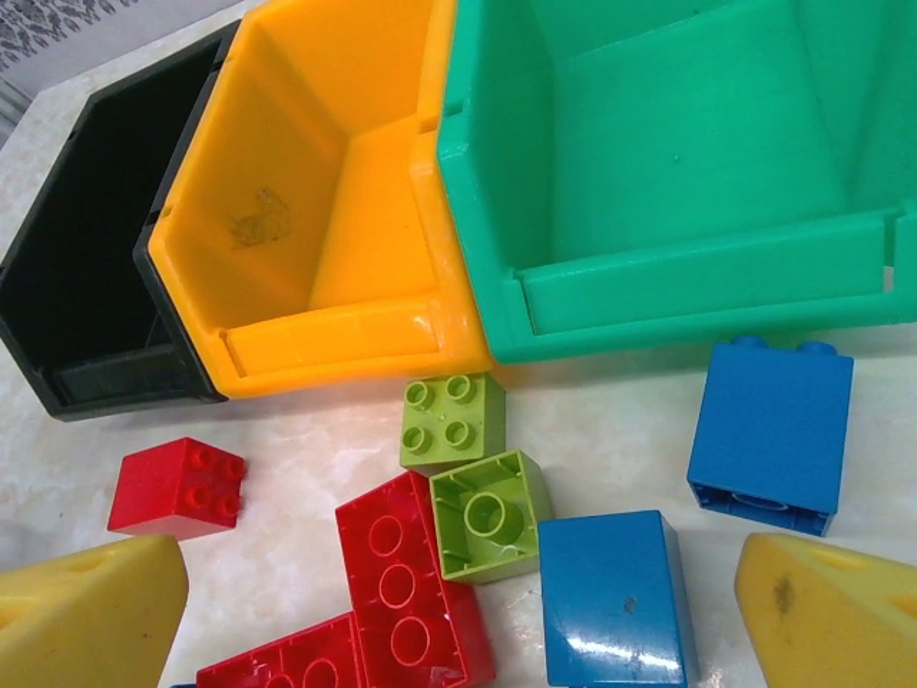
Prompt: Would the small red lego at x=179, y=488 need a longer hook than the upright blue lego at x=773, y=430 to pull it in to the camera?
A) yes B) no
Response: A

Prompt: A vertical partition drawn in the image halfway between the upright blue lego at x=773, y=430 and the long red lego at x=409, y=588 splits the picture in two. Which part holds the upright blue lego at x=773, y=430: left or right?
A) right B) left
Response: A

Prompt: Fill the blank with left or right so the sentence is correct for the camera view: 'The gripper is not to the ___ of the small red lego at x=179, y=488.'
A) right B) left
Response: B

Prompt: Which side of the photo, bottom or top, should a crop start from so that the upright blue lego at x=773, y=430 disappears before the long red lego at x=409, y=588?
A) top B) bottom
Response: A

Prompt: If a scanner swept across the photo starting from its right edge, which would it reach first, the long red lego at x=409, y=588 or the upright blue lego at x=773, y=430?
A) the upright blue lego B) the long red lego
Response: A

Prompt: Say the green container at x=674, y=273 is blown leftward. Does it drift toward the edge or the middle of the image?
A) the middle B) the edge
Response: A

